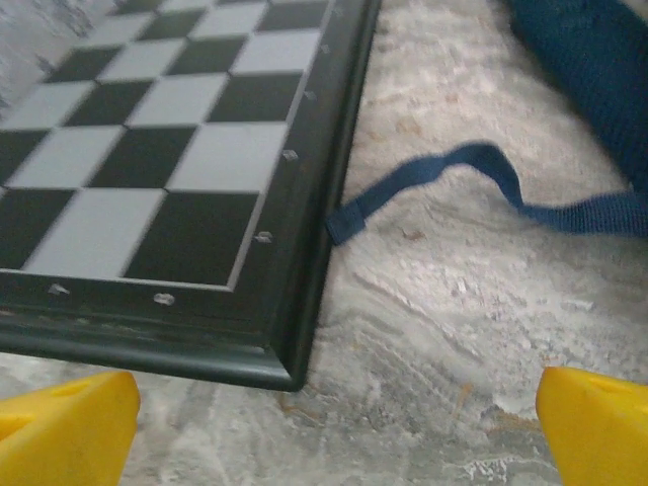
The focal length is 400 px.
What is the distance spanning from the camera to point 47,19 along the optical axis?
12.02 inches

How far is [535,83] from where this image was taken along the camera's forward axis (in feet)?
0.728

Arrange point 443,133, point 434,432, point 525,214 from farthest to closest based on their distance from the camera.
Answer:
point 443,133 > point 525,214 > point 434,432

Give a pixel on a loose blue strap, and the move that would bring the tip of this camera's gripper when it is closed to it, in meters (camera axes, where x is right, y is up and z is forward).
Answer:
(486, 158), offset (0.064, 0.070, 0.071)

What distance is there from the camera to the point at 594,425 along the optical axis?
0.074 meters

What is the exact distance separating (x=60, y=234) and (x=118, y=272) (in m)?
0.037

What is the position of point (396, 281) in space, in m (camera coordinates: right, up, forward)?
(0.027, -0.015, 0.160)

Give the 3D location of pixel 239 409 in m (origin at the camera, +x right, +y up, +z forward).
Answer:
(-0.032, -0.059, 0.140)

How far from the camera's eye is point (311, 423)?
0.133 metres

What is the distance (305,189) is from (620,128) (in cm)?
14.7

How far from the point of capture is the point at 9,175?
6.89 inches

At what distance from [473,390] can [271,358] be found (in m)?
0.068

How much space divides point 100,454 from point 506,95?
0.778 feet

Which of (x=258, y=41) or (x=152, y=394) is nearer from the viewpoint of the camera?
(x=152, y=394)

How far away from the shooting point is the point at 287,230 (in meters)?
0.135

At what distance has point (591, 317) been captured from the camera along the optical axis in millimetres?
140

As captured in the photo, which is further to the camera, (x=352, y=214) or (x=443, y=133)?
(x=443, y=133)

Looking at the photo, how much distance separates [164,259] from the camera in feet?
0.435
